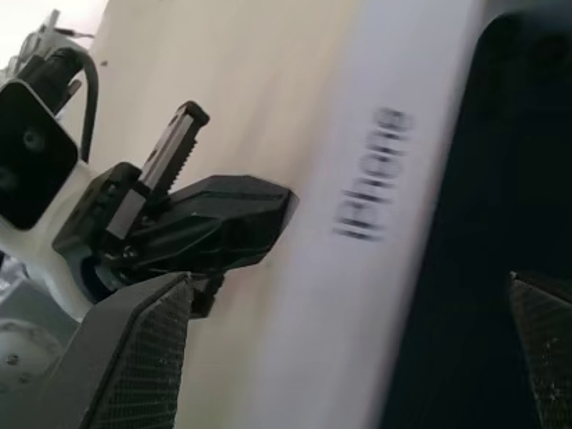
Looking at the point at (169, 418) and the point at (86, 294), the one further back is the point at (86, 294).
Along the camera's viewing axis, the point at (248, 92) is 35.2 centimetres out.
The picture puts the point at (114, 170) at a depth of 20.8 centimetres.
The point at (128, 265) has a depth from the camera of 19.6 centimetres.
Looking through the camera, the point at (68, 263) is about 20.5 centimetres away.
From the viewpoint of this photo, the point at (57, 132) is 20.5 centimetres away.
